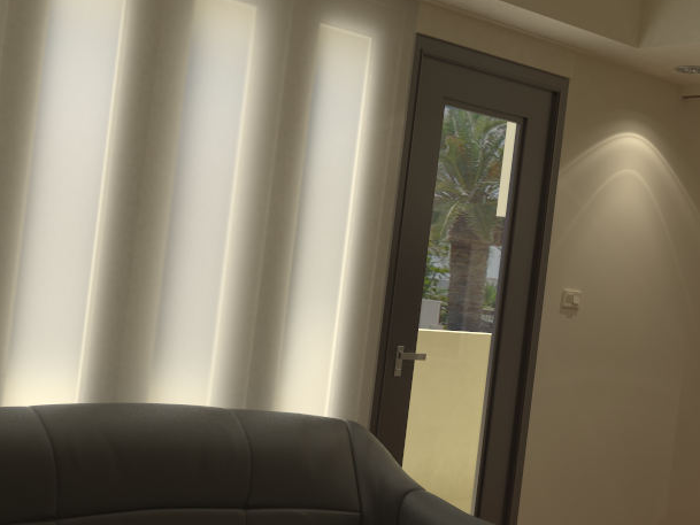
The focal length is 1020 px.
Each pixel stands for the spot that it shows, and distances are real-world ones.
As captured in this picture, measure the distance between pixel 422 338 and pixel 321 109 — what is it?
116cm

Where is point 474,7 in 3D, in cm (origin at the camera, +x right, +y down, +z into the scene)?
(52, -107, 432)

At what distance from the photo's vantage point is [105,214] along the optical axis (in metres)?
3.44

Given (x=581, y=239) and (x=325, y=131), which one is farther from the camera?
(x=581, y=239)

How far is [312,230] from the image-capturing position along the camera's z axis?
158 inches

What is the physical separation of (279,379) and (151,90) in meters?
1.22

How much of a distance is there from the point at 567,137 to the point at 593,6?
67 cm

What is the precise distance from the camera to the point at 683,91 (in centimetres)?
547

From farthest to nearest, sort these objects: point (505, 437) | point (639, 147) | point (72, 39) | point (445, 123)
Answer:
point (639, 147) > point (505, 437) > point (445, 123) > point (72, 39)

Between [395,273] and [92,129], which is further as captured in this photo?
[395,273]

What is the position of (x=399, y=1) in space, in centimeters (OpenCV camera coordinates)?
(20, -107, 420)

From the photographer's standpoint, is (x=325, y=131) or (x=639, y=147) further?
(x=639, y=147)

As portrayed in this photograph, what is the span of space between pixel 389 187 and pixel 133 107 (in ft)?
3.96

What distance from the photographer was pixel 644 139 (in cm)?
533

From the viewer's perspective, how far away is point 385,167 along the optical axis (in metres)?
4.23

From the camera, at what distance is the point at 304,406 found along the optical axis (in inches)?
159

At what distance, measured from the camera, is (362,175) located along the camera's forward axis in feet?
13.6

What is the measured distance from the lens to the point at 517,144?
15.7 ft

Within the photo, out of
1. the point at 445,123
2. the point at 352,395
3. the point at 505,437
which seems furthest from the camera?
the point at 505,437

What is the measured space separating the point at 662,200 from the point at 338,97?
2227 mm

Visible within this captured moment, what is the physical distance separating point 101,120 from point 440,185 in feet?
5.51

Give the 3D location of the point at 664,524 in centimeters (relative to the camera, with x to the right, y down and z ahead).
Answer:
(170, 142, 570)

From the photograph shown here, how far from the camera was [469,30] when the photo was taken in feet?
14.7
